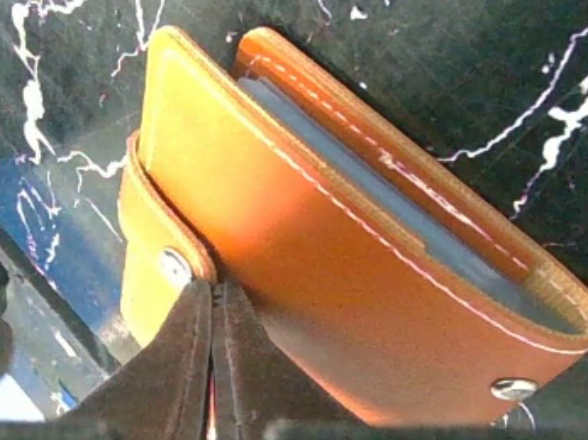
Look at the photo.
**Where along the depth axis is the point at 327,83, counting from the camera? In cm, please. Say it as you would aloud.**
Twelve centimetres

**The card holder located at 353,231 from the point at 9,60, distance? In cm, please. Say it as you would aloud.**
Twelve centimetres

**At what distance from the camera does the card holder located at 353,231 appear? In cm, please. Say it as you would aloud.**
Eleven centimetres

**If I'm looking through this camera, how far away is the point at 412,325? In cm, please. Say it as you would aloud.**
Eleven centimetres

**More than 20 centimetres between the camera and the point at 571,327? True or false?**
False

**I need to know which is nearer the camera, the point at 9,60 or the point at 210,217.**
The point at 210,217

